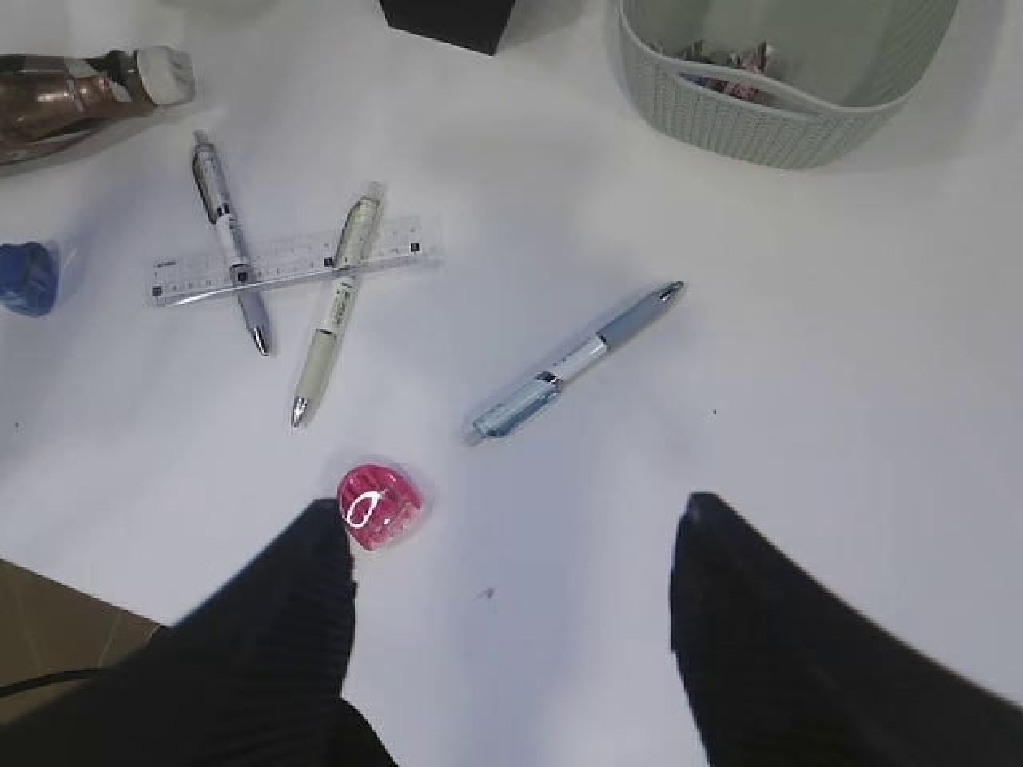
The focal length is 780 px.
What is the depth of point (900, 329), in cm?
41.9
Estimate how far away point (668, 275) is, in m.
0.439
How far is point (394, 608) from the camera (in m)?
0.411
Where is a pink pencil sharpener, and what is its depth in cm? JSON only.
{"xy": [381, 507], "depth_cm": 40.5}
